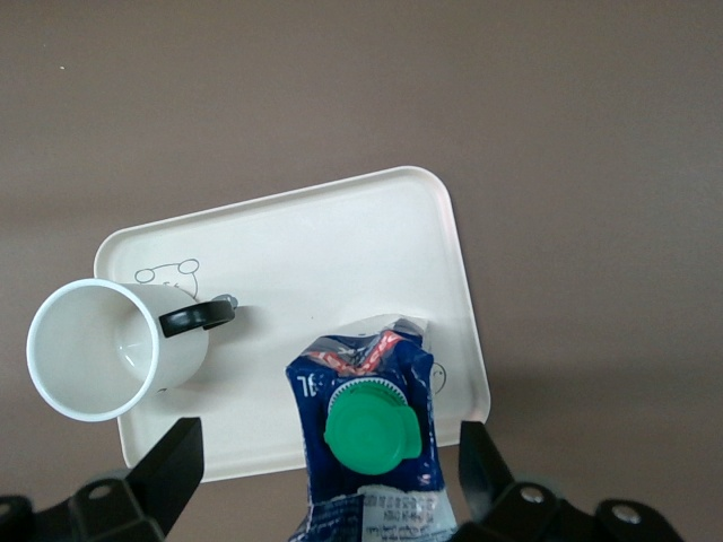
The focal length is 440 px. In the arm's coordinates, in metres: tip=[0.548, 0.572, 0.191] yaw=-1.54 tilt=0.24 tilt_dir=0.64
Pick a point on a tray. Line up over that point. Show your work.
Tray: at (314, 260)
Spot straight below the gripper: (335, 431)
Error right in the picture ≈ -0.054 m
Error up in the picture ≈ 0.086 m
Picture right, in the arm's axes = (cos(yaw), sin(yaw)) = (cos(-1.54), sin(-1.54)) = (0.031, -1.000)
Picture up, in the arm's axes = (-sin(yaw), cos(yaw)) = (1.000, 0.031)
Move = error right · picture right + error up · picture up = -0.054 · (0.031, -1.000) + 0.086 · (1.000, 0.031) = (0.084, 0.057) m
Goal = tip + move = (0.548, 0.572) + (0.084, 0.057) = (0.632, 0.629) m
Length of the move = √(0.084² + 0.057²) = 0.102 m
Already lined up (within 0.02 m)? 0.102 ≥ 0.02, so no
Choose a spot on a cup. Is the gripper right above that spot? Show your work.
Cup: at (111, 343)
Spot straight below the gripper: (335, 431)
Error right in the picture ≈ -0.231 m
Error up in the picture ≈ 0.017 m
Picture right, in the arm's axes = (cos(yaw), sin(yaw)) = (cos(-1.54), sin(-1.54)) = (0.031, -1.000)
Picture up, in the arm's axes = (-sin(yaw), cos(yaw)) = (1.000, 0.031)
Move = error right · picture right + error up · picture up = -0.231 · (0.031, -1.000) + 0.017 · (1.000, 0.031) = (0.010, 0.232) m
Goal = tip + move = (0.548, 0.572) + (0.010, 0.232) = (0.558, 0.804) m
Length of the move = √(0.010² + 0.232²) = 0.232 m
Lined up (within 0.02 m)? 0.232 ≥ 0.02, so no
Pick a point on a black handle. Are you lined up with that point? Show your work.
Black handle: at (209, 315)
Spot straight below the gripper: (335, 431)
Error right in the picture ≈ -0.117 m
Error up in the picture ≈ 0.042 m
Picture right, in the arm's axes = (cos(yaw), sin(yaw)) = (cos(-1.54), sin(-1.54)) = (0.031, -1.000)
Picture up, in the arm's axes = (-sin(yaw), cos(yaw)) = (1.000, 0.031)
Move = error right · picture right + error up · picture up = -0.117 · (0.031, -1.000) + 0.042 · (1.000, 0.031) = (0.038, 0.118) m
Goal = tip + move = (0.548, 0.572) + (0.038, 0.118) = (0.586, 0.690) m
Length of the move = √(0.038² + 0.118²) = 0.124 m
Lined up (within 0.02 m)? 0.124 ≥ 0.02, so no
